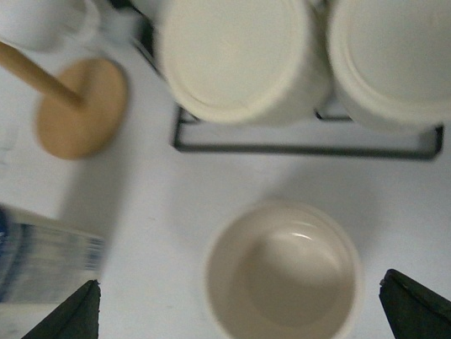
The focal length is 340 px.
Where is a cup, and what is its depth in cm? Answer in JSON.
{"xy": [283, 276], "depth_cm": 27.6}
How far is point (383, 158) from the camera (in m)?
0.274
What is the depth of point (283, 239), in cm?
28.5
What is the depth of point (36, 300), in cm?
26.1
